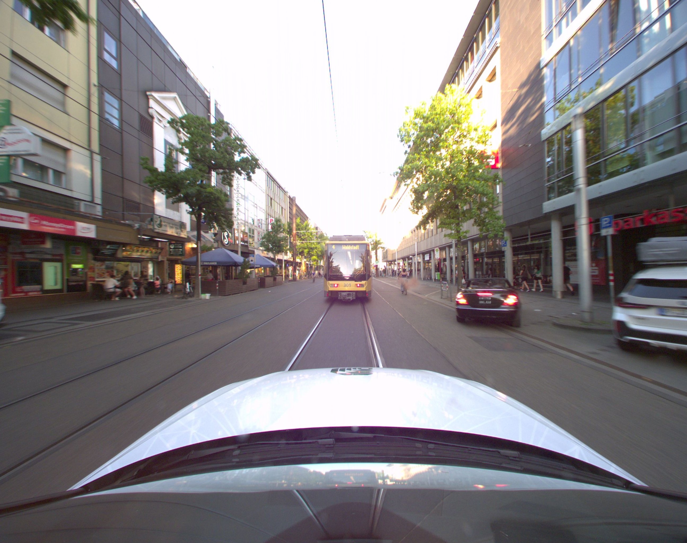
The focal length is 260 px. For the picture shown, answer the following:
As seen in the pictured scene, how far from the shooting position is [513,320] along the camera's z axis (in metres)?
7.14

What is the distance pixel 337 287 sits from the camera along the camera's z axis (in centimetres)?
1138

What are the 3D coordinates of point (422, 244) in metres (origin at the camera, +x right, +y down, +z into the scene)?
(9.99, -3.37, 34.78)

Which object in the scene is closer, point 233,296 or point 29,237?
point 29,237

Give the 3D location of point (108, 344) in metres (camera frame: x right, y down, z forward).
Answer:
(-5.28, 1.61, 5.65)

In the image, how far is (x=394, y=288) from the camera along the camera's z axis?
2260 cm

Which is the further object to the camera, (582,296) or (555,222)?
(555,222)

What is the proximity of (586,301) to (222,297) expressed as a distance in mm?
16638

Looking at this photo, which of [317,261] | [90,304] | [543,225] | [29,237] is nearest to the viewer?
[29,237]

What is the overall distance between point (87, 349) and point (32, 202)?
7748mm

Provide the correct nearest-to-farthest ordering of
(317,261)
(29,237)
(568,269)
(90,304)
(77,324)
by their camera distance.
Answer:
(77,324) → (29,237) → (90,304) → (568,269) → (317,261)

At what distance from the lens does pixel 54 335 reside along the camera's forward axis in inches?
264

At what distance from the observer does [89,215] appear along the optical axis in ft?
40.8

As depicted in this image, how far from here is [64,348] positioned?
213 inches

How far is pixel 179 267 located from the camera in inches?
789

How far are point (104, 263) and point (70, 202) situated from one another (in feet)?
11.0

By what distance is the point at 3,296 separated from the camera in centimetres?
606

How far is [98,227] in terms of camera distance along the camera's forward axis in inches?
441

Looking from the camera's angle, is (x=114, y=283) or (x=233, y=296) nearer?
(x=114, y=283)

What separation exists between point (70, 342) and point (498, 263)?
25777 millimetres

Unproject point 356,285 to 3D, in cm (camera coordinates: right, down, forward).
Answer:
(38, 70, 1150)

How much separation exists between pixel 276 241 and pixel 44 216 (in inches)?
844

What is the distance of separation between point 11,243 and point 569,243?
1050 inches
